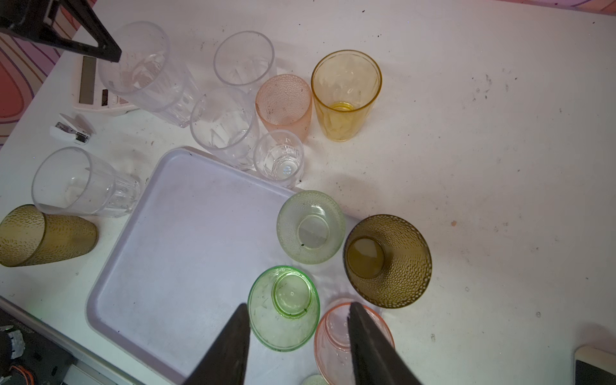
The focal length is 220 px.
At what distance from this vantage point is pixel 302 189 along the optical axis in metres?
0.32

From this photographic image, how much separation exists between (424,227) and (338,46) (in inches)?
12.44

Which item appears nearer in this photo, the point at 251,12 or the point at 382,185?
the point at 382,185

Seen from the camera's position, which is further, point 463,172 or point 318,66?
point 463,172

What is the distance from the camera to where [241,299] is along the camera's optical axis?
293 millimetres

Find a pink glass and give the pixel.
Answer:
[336, 340]

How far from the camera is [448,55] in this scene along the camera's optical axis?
35.1cm

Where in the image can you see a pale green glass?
(311, 226)

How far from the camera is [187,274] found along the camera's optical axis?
1.018 ft

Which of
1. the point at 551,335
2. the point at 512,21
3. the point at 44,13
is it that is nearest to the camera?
the point at 44,13

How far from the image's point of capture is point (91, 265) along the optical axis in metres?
0.34

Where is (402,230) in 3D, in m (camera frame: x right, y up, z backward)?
(0.108, -0.036, -0.218)

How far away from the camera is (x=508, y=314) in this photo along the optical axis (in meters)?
0.26

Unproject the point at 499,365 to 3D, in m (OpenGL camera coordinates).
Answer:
(0.234, -0.185, -0.246)

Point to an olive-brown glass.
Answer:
[387, 260]

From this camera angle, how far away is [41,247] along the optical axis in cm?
26.5

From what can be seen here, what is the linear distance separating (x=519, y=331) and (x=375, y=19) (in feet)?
1.57

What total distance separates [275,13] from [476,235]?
1.598ft

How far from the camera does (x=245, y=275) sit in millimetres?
301

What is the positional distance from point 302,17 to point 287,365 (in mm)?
529
